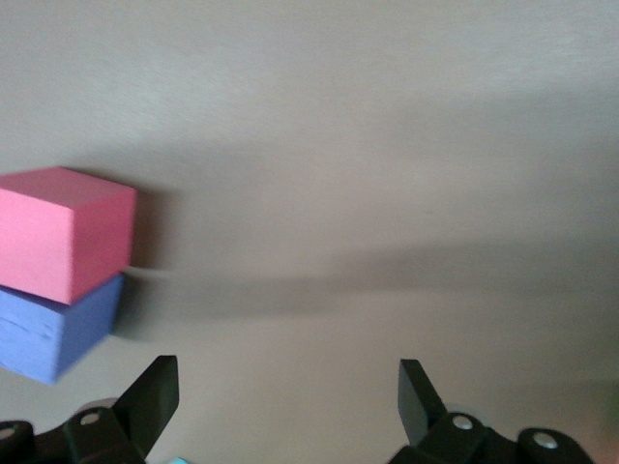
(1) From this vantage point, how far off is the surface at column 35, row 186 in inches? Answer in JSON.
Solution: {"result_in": 8.4}
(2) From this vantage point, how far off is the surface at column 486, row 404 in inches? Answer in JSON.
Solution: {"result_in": 10.8}
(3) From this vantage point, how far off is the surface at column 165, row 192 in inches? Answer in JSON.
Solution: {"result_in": 9.9}
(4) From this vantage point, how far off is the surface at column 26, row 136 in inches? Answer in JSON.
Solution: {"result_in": 9.9}
